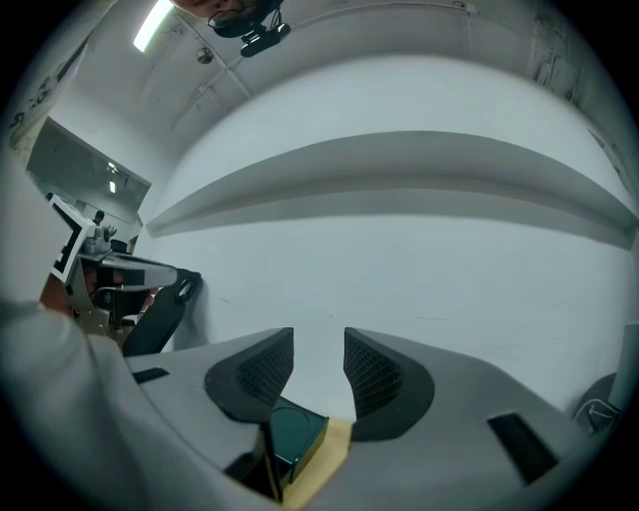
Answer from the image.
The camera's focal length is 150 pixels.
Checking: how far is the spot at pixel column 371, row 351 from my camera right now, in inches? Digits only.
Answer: 2.9
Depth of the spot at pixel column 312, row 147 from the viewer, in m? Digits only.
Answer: 0.394
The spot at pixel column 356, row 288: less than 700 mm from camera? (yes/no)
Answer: Yes
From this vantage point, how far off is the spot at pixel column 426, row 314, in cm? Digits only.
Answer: 30.6
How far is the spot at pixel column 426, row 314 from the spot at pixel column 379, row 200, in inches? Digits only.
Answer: 13.8
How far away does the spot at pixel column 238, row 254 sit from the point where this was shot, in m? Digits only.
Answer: 0.606
